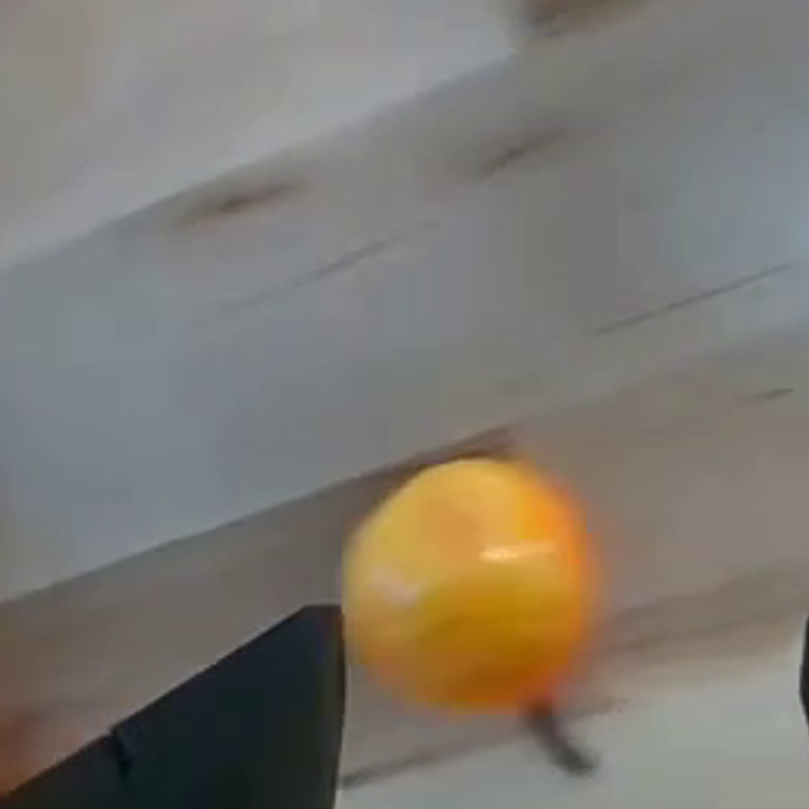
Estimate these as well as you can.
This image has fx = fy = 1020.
What's the distance to the orange ball near 471,584 from the camera position? [cm] Just the number.
Answer:
12.1
What's the minimum gripper opening that fits around the orange ball near 471,584? [cm] Just the number.
Answer:
3.1
